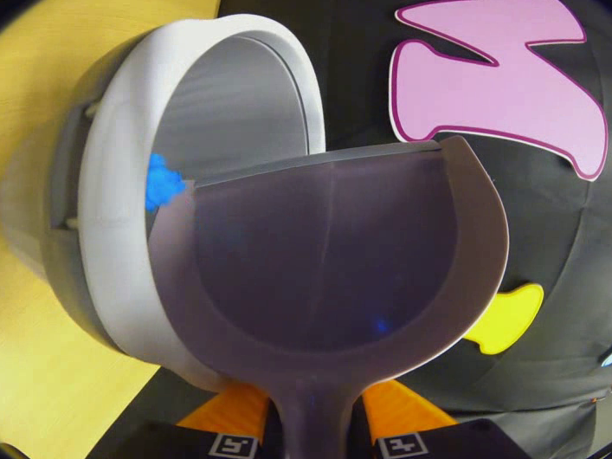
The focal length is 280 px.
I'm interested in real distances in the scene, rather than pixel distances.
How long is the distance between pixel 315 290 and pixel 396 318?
0.048 metres

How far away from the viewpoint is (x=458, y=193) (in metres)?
0.153

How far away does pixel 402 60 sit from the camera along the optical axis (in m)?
0.297

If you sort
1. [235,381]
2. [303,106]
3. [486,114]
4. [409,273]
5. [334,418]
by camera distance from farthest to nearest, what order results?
[486,114], [303,106], [409,273], [235,381], [334,418]

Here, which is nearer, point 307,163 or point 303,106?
point 307,163

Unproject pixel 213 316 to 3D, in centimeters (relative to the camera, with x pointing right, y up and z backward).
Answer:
(-5.4, -5.7, -14.8)

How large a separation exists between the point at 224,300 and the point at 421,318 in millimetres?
113

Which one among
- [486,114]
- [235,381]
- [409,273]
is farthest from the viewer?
[486,114]

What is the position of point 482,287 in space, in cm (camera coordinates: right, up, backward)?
(8.4, -3.1, -11.0)

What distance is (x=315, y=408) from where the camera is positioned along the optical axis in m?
0.090

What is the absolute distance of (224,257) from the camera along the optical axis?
0.547 ft

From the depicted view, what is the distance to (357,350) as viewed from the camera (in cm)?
13.1

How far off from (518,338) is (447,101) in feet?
1.787

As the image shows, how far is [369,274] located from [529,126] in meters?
0.376

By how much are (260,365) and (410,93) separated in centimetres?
38.7

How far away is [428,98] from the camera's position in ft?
1.022

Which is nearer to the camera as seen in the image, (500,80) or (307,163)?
(307,163)

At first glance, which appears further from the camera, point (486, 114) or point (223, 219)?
point (486, 114)

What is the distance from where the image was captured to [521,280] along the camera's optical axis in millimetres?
376

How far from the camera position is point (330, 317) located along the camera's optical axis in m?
0.142

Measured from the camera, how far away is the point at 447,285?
136mm

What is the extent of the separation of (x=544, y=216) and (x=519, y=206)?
2.30 inches

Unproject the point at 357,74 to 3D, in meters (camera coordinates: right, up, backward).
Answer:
(0.071, 0.252, -0.332)
